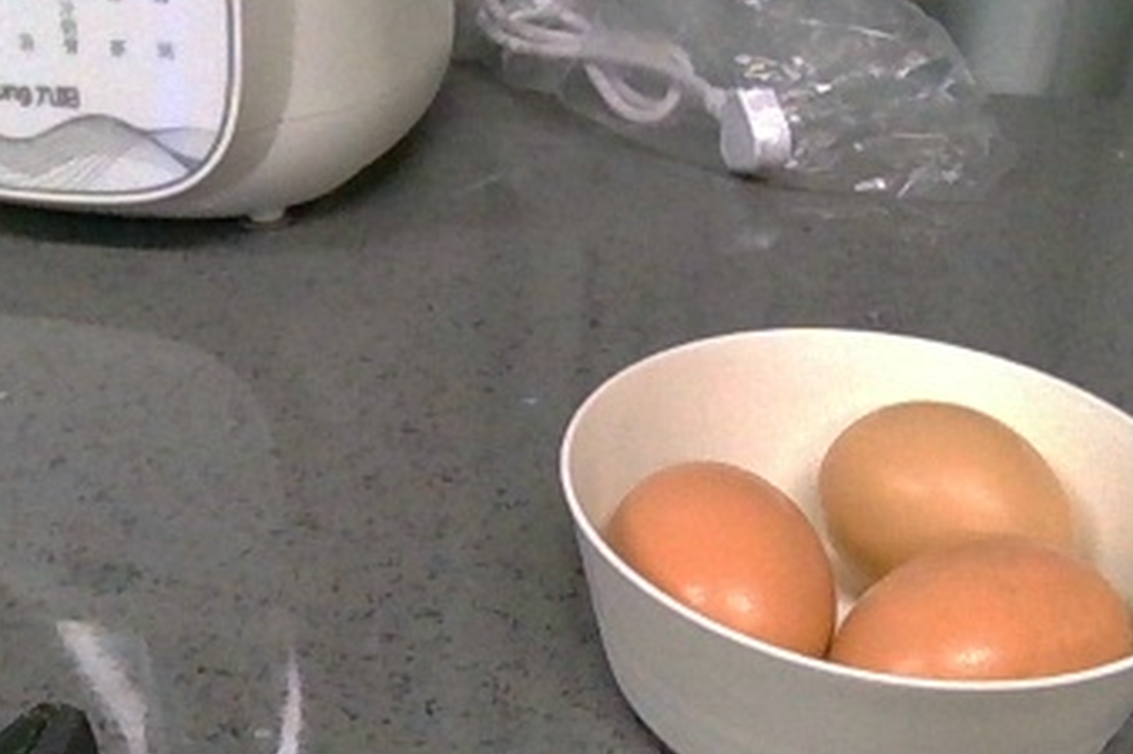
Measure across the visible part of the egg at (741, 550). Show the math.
Real size ~ 4.3 cm
Edge pixels: (630, 489), (836, 603)
Size in pixels = sqrt((836 - 630)**2 + (603 - 489)**2) = 235 px
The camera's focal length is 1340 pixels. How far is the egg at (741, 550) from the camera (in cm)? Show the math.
Distance = focal length * real size / size in pixels = 1340 * 4.3 / 235 = 24.5 cm
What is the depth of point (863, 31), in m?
0.52
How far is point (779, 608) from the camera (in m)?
0.23
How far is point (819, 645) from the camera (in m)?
0.23
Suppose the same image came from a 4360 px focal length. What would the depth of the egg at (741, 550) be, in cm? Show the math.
Distance = focal length * real size / size in pixels = 4360 * 4.3 / 235 = 79.8 cm
